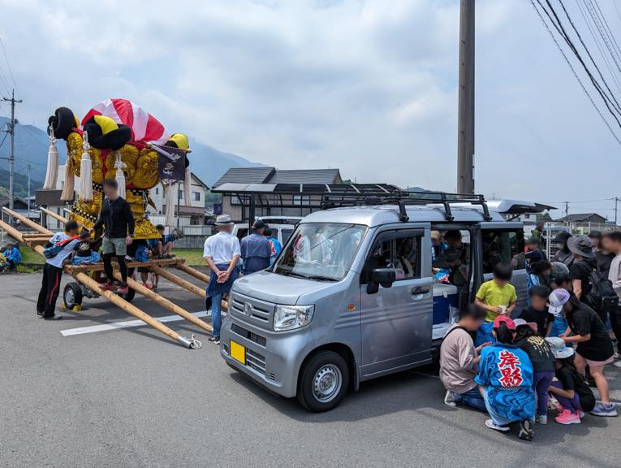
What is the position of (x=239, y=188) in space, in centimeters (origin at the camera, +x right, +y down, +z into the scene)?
(-144, -93, 860)

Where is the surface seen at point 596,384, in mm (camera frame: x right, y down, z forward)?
(3103, 1635, 4629)

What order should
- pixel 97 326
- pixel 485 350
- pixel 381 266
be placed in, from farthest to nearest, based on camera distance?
pixel 97 326
pixel 381 266
pixel 485 350

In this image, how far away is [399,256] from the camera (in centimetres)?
494

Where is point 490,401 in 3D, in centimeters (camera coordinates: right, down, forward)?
(165, 153, 389)

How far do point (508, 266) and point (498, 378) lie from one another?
1.57 m

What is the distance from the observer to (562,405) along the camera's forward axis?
13.9 ft

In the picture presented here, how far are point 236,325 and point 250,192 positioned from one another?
3.87 meters

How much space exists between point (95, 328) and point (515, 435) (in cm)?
641

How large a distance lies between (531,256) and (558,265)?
1427 mm

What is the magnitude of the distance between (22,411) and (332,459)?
2.97 metres

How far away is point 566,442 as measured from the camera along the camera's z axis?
3703mm

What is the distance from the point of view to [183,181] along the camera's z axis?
30.8ft

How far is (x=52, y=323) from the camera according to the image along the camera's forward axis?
7406 mm

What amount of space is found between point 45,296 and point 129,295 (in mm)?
1846

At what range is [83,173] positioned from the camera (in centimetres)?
754

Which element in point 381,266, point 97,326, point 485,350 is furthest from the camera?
point 97,326

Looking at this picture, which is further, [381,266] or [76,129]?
[76,129]

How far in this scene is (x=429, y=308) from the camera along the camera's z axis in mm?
4938

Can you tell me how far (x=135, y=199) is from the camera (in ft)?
29.2

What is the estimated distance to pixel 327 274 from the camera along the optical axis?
4551 millimetres

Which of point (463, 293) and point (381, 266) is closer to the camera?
point (381, 266)

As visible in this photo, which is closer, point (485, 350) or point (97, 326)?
point (485, 350)
